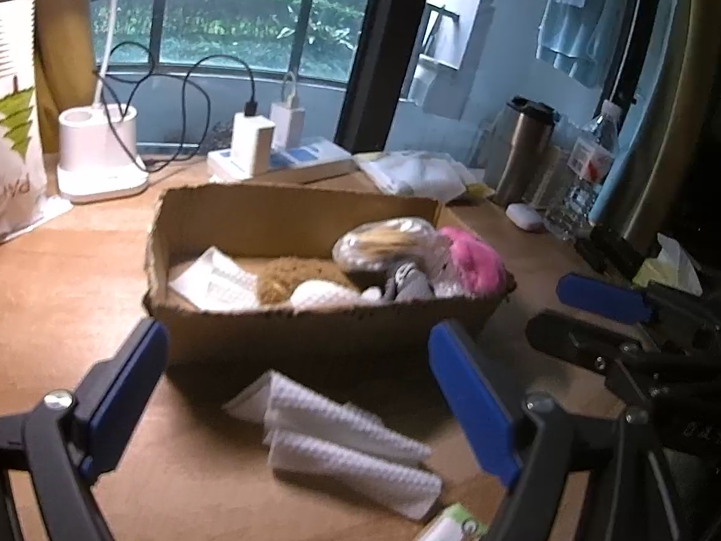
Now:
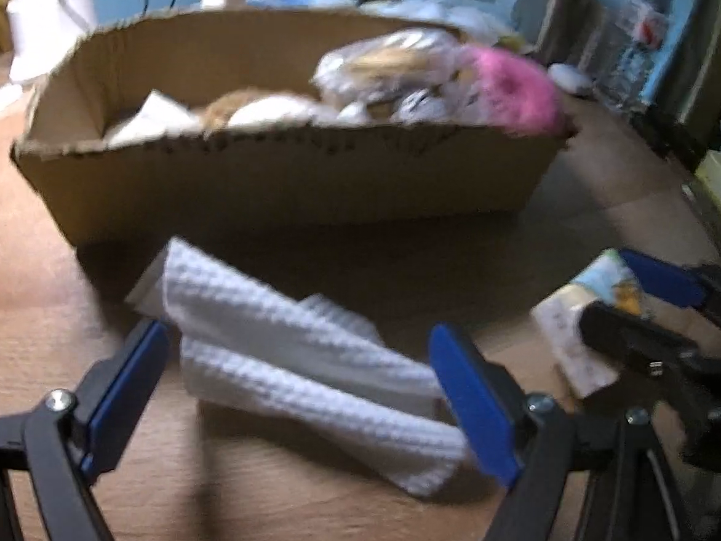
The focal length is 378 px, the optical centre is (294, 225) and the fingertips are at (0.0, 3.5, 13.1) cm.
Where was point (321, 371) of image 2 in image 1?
[357, 445]
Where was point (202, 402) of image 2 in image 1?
[280, 469]
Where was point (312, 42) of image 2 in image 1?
[331, 214]
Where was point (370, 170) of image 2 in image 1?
[380, 326]
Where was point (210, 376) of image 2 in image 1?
[291, 452]
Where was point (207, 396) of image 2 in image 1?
[287, 465]
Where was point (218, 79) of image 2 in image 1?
[258, 236]
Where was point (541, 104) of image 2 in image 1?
[489, 277]
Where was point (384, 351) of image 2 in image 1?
[391, 433]
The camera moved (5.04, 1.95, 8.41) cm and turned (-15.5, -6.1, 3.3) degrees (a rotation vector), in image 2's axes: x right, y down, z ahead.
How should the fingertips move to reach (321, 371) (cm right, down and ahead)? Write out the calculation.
Match in image 1: (357, 445)
Lens distortion: too large to triangulate
Depth by eye ~ 11.2 cm
Right of the camera ~ 0.8 cm
Down from the camera ~ 4.6 cm
From the fingertips = (right, down, depth) - fingertips = (0.8, 4.6, 11.2) - (0.0, 3.5, 13.1) = (0.8, 1.1, -1.9) cm
Would the fingertips close on that exact spot? yes
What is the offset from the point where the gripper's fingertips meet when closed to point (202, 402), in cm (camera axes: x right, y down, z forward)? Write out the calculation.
Match in image 1: (280, 469)
Lens distortion: noticeable, but triangulation still works here
Without the rotation = (280, 469) rotated by (15.5, 6.1, -3.3) degrees = (329, 343)
Parallax in x = 329 - 202 = 127 px
Pixels from centre = 329 - 294 = 35 px
Depth = (focal length * move right - pixels from centre * move ahead) / parallax = (378 * 5.04 - 35 * 8.41) / 127 = (1905.12 - 294.35) / 127 = 1610.77 / 127 = 12.7 cm
Right of the camera ~ -3.5 cm
Down from the camera ~ 6.6 cm
From the fingertips = (right, down, depth) - fingertips = (-3.5, 6.6, 12.7) - (0.0, 3.5, 13.1) = (-3.5, 3.1, -0.4) cm
Would the fingertips close on that exact spot? no
